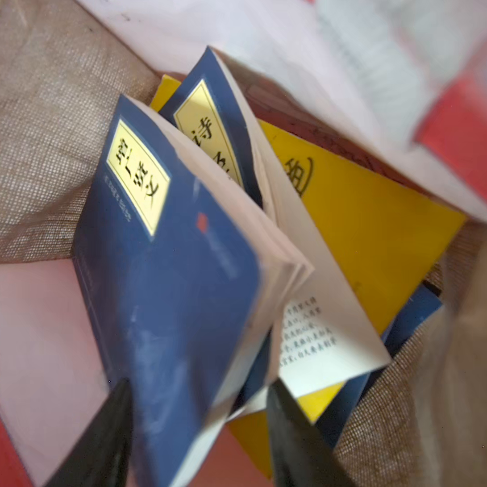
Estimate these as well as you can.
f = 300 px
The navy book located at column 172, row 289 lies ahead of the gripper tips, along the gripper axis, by 3.3 centimetres.
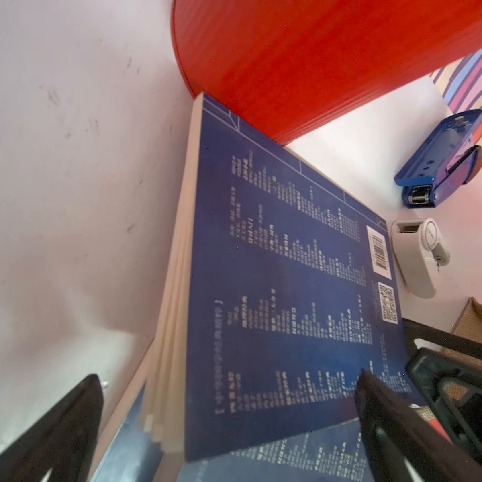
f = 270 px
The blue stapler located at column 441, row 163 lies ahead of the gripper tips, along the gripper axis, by 19.0 centimetres.
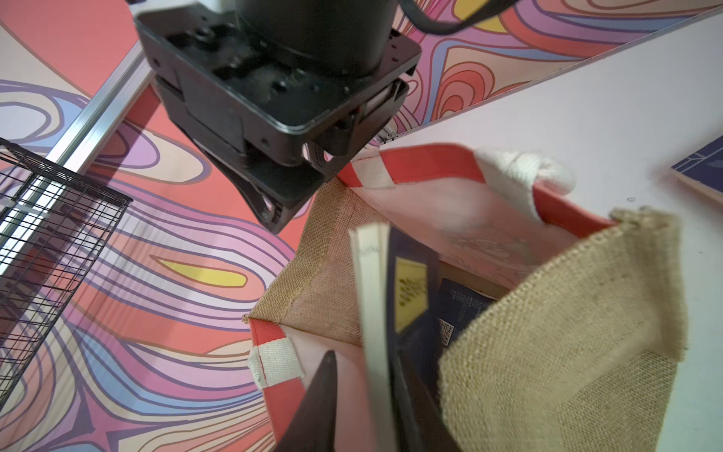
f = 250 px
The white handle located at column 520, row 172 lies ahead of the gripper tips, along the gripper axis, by 4.4 centimetres.
